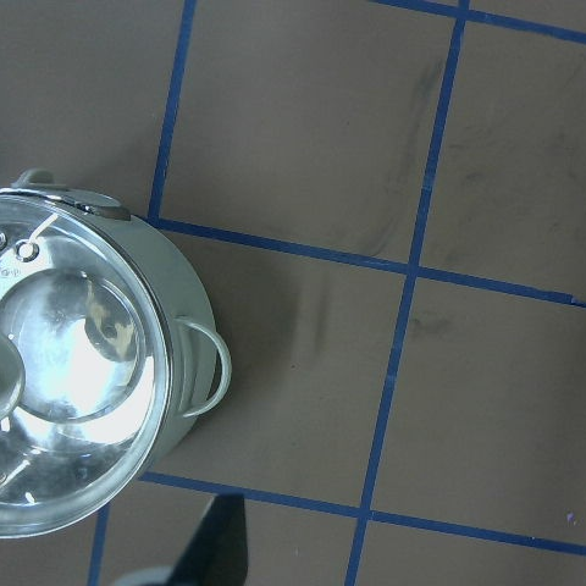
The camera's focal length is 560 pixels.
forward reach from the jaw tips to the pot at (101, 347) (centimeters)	32.6
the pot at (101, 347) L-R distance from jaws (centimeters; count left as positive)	+24.5
